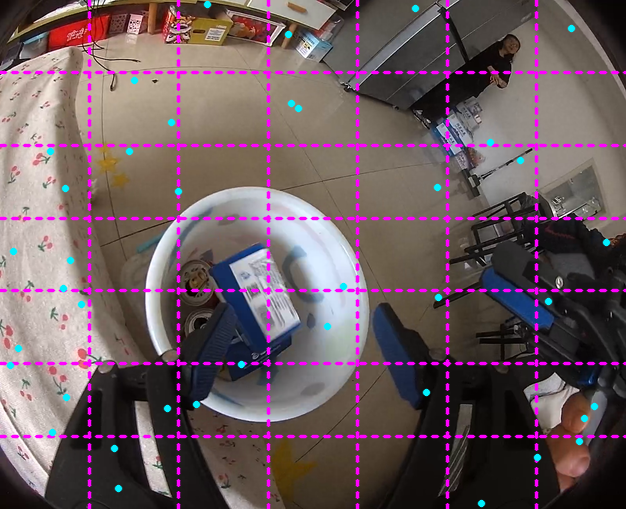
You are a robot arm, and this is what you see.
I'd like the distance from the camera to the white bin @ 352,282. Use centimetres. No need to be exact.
around 22 cm
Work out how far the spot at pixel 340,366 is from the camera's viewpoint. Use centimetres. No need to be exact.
around 18 cm
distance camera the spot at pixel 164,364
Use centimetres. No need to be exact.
around 7 cm
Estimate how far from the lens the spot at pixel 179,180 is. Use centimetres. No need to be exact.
around 47 cm
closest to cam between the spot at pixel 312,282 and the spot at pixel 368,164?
the spot at pixel 312,282
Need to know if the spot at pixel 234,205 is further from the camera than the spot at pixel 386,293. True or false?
false
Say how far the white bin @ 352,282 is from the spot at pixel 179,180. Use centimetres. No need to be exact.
around 45 cm
